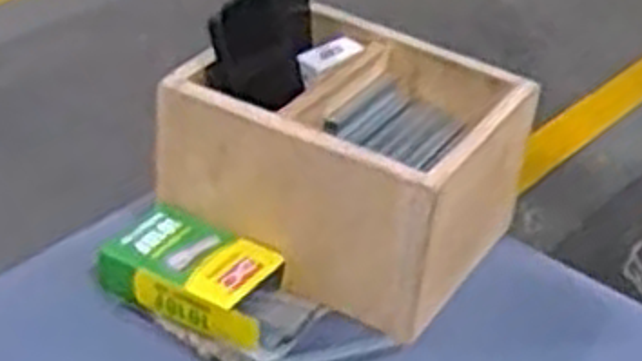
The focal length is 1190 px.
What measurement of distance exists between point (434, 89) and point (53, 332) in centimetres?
34.2

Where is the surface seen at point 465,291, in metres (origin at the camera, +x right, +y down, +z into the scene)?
(0.108, 0.083, 0.881)

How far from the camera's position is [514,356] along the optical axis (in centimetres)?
82.4

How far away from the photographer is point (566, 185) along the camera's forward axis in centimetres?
243.4

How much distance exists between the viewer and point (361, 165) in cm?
79.1

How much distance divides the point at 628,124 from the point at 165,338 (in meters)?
2.050

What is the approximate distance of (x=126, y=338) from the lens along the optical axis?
2.665 feet

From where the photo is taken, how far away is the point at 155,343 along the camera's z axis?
2.655 feet

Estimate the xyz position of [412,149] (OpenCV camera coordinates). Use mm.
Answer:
(70, -24, 907)

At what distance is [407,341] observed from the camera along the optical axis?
2.702ft

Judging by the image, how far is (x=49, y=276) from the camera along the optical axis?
2.790ft

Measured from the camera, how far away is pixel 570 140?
2626 mm

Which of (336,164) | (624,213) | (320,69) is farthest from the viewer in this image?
(624,213)

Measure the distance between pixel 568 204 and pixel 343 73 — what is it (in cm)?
152.7

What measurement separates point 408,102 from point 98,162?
1524mm

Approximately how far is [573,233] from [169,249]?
5.083 feet

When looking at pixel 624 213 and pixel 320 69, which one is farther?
pixel 624 213

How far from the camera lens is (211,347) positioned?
801 millimetres

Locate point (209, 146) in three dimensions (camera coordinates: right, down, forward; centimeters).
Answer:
(-7.7, -2.4, 83.7)

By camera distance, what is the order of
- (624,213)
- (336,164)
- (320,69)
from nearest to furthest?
(336,164) < (320,69) < (624,213)

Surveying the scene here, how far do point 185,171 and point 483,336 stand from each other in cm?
24.3

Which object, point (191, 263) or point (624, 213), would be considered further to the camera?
point (624, 213)
